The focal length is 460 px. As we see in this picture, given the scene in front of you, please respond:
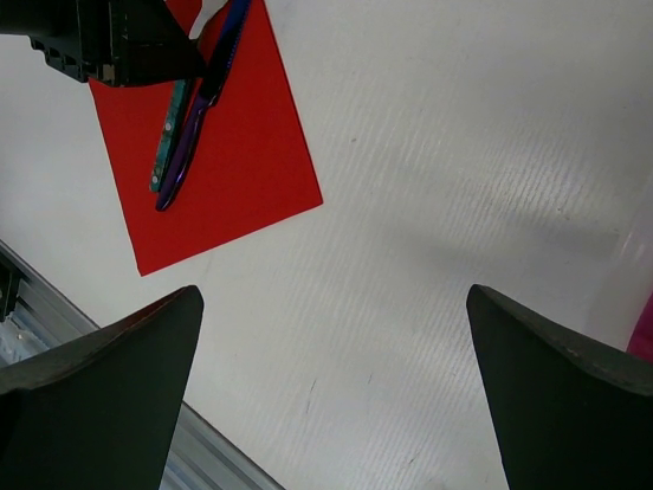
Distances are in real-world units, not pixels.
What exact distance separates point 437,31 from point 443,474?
0.27m

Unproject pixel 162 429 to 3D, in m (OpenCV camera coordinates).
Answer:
(-0.042, 0.047, 0.119)

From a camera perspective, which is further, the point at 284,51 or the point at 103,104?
the point at 103,104

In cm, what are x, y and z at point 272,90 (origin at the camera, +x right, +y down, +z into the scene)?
(-3.8, -10.8, 32.5)

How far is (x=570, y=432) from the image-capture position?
0.276ft

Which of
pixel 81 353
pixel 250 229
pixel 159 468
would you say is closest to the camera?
pixel 81 353

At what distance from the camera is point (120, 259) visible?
42.7cm

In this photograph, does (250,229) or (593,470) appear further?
(250,229)

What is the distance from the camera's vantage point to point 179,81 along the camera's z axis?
0.36 meters

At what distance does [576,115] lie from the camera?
0.761 feet

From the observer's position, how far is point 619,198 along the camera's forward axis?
8.88 inches

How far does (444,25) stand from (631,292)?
0.579 feet

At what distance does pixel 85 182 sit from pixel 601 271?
0.43 m

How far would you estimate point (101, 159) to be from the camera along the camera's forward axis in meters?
0.43

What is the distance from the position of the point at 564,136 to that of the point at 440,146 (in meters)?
0.07

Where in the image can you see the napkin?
[254, 181]

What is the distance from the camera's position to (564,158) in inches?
9.30

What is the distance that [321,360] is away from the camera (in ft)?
1.06
